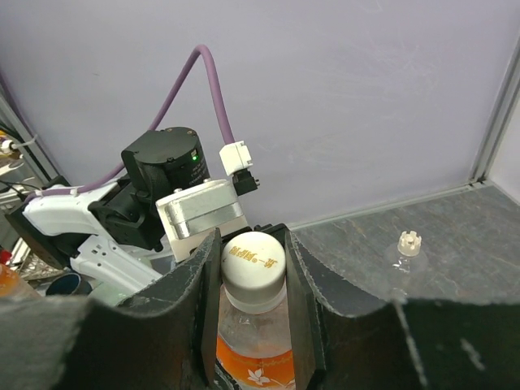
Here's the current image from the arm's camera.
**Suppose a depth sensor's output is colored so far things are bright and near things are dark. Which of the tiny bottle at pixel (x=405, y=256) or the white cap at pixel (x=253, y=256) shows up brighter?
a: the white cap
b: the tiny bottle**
b

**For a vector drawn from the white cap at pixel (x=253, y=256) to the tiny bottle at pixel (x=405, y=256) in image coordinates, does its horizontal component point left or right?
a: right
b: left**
a

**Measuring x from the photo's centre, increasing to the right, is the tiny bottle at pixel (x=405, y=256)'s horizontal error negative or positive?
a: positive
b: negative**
a

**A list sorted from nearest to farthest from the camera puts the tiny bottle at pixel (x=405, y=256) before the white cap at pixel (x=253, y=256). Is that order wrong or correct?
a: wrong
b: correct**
a

